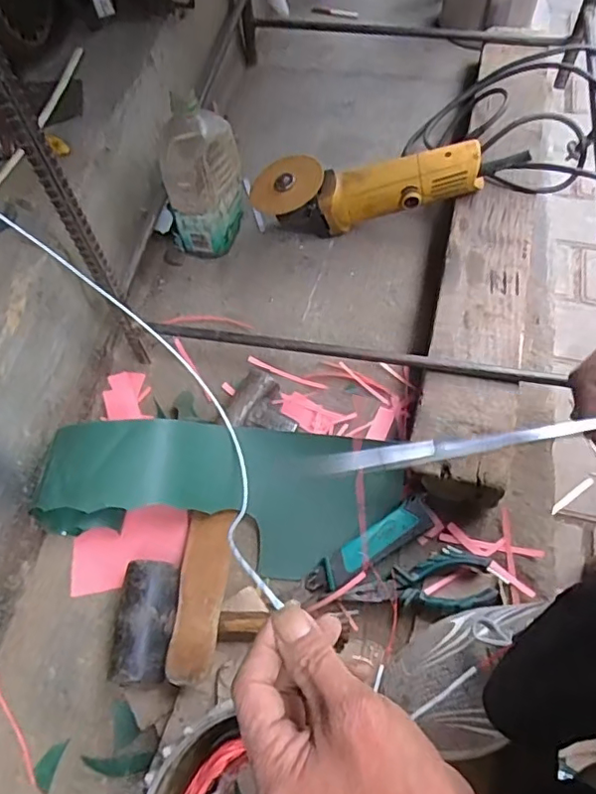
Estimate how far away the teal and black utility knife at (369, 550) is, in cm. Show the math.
Opposite edges: (310, 591), (427, 507)
True size parallel to the image plane ≈ 13.9 cm
Apparent size = √((427 - 310)² + (591 - 507)²) = 144 px
Focal length ≈ 560 px
Depth = focal length × true size / apparent size = 560 × 13.9 / 144 = 54.1 cm
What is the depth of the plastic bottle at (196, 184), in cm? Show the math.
Opposite edges: (192, 92), (208, 257)
True size parallel to the image plane ≈ 20.3 cm
Apparent size = √((208 - 192)² + (257 - 92)²) = 166 px
Depth = focal length × true size / apparent size = 560 × 20.3 / 166 = 68.5 cm
